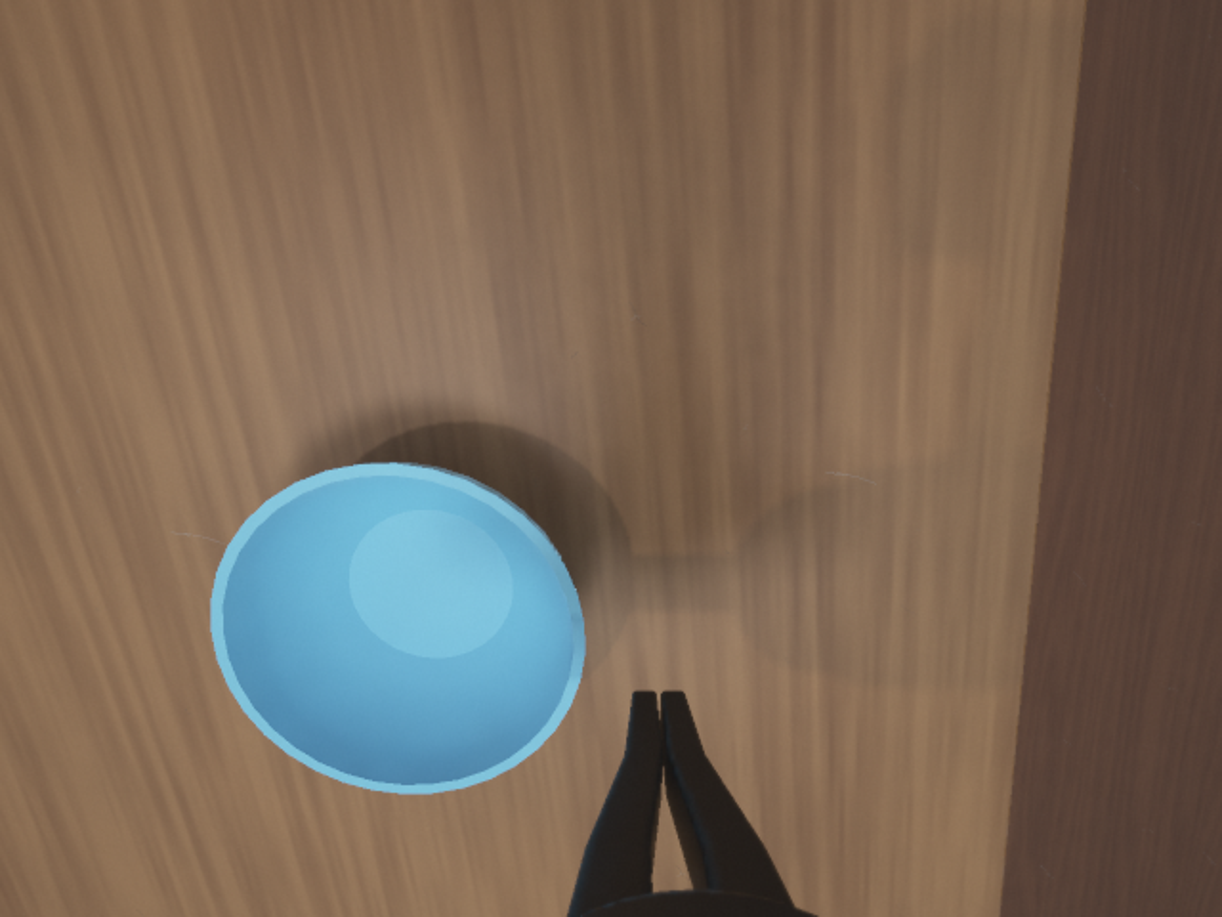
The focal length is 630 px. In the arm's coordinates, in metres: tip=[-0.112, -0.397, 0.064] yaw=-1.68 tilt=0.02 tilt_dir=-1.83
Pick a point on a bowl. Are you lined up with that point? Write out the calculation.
Bowl: at (398, 627)
Going straight down, the gripper lands at: (643, 590)
Error right in the image ≈ -0.075 m
Error up in the image ≈ -0.010 m
Image right, in the arm's axes = (cos(yaw), sin(yaw)) = (cos(-1.68), sin(-1.68)) = (-0.109, -0.994)
Image up, in the arm's axes = (-sin(yaw), cos(yaw)) = (0.994, -0.109)
Move = error right × image right + error up × image up = -0.075 × (-0.109, -0.994) + (-0.010) × (0.994, -0.109) = (-0.002, 0.076) m
Goal = tip + move = (-0.112, -0.397) + (-0.002, 0.076) = (-0.114, -0.321) m
Distance to move = √((-0.002)² + 0.076²) = 0.076 m
Lined up (within 0.02 m)? 0.076 ≥ 0.02, so no
